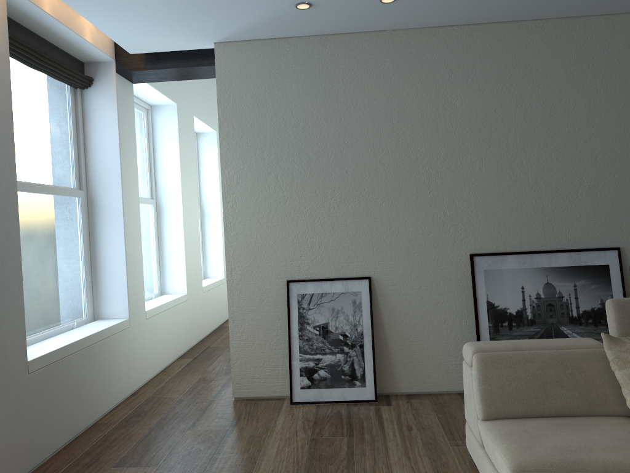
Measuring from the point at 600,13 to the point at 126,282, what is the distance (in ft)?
15.0

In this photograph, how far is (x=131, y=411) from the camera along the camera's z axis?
442 cm

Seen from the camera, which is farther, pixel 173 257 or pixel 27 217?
pixel 173 257

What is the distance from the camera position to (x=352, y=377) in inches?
173

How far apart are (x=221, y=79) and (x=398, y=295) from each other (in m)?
2.32

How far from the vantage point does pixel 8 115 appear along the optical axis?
331cm

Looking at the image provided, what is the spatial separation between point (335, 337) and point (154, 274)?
9.80ft

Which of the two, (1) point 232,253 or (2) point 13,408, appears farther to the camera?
(1) point 232,253

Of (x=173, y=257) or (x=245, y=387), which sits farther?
(x=173, y=257)

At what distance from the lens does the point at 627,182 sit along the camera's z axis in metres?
4.37

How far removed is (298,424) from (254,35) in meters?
3.05

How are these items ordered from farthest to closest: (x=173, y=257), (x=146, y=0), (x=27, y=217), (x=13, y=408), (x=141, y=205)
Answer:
(x=173, y=257) → (x=141, y=205) → (x=27, y=217) → (x=146, y=0) → (x=13, y=408)

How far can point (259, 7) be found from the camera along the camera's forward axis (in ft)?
12.7

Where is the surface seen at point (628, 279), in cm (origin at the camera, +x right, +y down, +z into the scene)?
(252, 34, 439)

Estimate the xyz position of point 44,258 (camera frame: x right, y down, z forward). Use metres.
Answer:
(-2.09, 0.17, 4.22)

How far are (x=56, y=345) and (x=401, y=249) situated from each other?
2692 millimetres

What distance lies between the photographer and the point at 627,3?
414 cm

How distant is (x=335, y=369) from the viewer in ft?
14.5

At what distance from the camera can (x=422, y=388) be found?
4509 millimetres

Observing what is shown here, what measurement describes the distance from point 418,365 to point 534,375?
1.71m

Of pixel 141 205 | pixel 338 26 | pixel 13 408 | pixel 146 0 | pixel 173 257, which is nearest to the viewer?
pixel 13 408

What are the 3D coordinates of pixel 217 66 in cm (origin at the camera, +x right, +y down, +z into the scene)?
(-82, -142, 456)

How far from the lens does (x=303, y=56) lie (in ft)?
14.8
